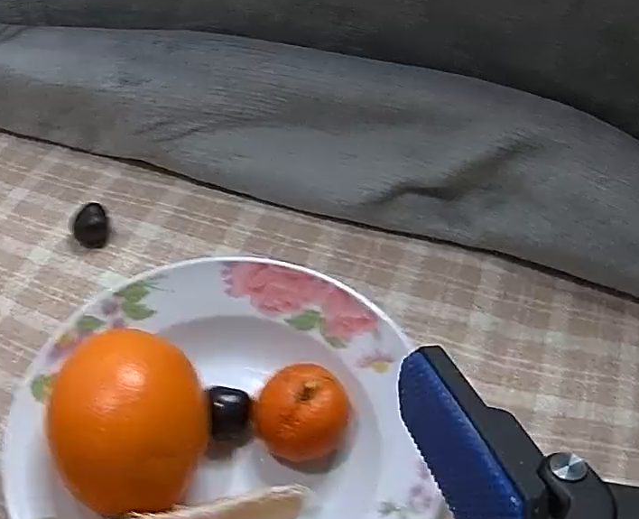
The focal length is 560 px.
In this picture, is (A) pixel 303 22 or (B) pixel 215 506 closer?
(B) pixel 215 506

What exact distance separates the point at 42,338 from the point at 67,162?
0.136 m

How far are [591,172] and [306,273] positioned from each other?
0.532 feet

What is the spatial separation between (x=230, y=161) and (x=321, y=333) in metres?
0.122

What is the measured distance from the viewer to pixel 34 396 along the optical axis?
212mm

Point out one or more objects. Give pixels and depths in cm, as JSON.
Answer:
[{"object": "small mandarin", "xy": [300, 408], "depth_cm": 21.4}, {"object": "dark grape", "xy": [226, 412], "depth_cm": 22.6}, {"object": "floral plate", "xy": [354, 338], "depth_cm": 24.7}]

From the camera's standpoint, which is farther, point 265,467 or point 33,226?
point 33,226

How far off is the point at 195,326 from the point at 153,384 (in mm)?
68

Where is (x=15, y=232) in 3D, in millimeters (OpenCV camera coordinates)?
(-182, -14, 301)

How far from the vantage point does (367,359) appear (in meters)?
0.241

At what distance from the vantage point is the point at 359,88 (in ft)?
0.954

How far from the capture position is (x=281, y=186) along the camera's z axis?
0.315m

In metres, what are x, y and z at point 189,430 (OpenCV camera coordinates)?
(-0.044, 0.063, 0.192)

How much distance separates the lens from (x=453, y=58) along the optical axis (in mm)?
286

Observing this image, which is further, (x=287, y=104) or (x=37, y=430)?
(x=287, y=104)

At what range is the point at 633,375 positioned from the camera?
267mm

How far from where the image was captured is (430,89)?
0.284 meters

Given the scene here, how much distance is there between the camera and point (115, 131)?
0.322 m
